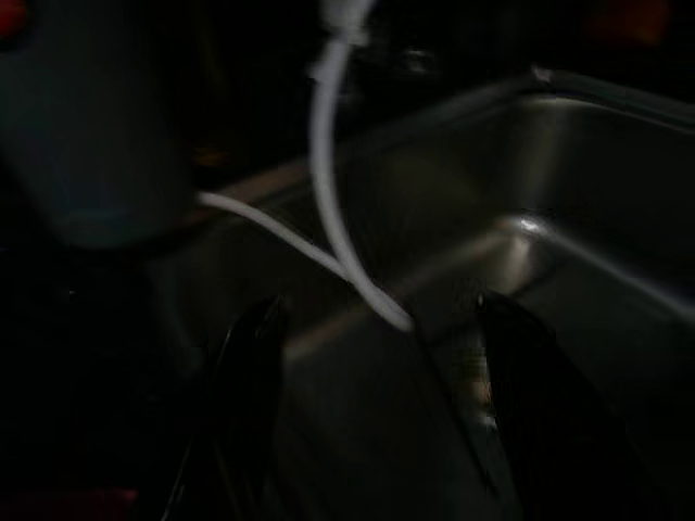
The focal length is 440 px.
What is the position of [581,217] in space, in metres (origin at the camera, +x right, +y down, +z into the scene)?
(0.293, -0.048, 0.554)

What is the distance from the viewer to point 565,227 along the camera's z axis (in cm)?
57.4

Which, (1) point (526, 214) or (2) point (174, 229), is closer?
(2) point (174, 229)

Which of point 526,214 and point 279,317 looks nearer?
point 279,317

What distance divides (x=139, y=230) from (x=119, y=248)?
0.067 ft

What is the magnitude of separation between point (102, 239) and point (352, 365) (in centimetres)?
27.8

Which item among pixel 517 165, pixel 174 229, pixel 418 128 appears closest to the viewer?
pixel 174 229

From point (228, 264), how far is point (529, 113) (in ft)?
1.278

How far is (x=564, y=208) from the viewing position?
0.563m

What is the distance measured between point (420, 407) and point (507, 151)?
0.321 metres

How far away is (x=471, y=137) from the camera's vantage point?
498 millimetres

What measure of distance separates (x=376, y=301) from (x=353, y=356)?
0.620 feet

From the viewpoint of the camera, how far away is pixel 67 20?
222 mm

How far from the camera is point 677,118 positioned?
0.452 metres

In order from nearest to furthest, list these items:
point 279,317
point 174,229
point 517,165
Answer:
point 279,317 < point 174,229 < point 517,165

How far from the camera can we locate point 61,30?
0.728 feet

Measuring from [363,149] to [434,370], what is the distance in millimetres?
246

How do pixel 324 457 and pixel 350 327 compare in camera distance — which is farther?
pixel 350 327

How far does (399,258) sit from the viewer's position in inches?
20.99

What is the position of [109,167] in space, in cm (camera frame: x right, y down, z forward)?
(-14.9, -5.5, 27.3)

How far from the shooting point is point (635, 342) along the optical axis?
1.609ft

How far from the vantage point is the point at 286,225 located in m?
0.402

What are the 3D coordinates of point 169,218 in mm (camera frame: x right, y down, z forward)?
(-132, -27, 323)
